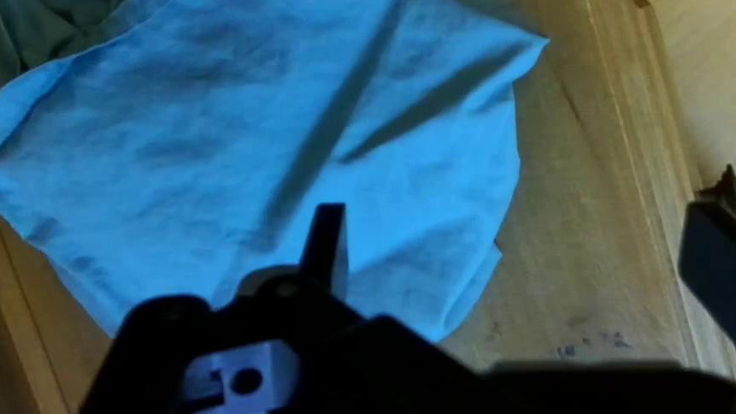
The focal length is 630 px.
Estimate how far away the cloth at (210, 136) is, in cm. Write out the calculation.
Physical size ≈ 20.7 cm
Edge pixels: (6, 83), (504, 212)
Size in the image = √((504 - 6)² + (212 - 83)²) = 514 px
Distance = focal length · physical size / size in the image = 630 · 20.7 / 514 = 25.4 cm
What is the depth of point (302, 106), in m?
0.252
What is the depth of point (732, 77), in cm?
56.0
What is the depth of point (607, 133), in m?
0.268
